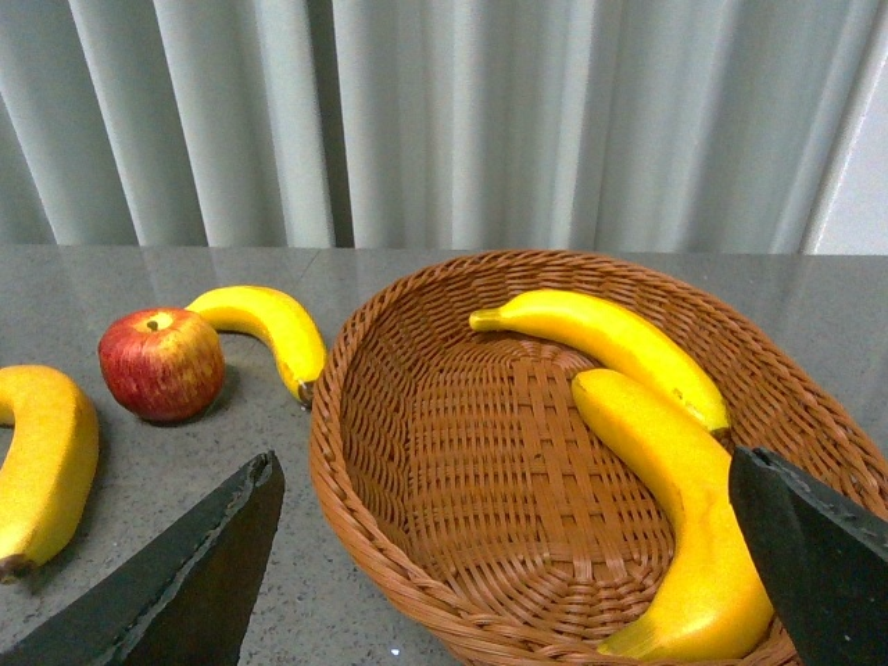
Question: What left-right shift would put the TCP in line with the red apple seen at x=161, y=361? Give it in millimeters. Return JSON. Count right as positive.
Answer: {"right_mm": -179}

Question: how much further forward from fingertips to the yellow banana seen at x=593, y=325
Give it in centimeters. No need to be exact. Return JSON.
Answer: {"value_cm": 26}

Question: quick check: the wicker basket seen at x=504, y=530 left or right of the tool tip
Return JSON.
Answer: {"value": "right"}

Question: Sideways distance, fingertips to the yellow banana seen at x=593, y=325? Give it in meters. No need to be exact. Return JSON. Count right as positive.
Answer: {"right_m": 0.09}

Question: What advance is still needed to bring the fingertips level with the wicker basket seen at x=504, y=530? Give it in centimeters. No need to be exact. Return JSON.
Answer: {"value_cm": 11}

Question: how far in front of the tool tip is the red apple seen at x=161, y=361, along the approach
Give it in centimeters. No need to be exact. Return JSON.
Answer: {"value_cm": 20}

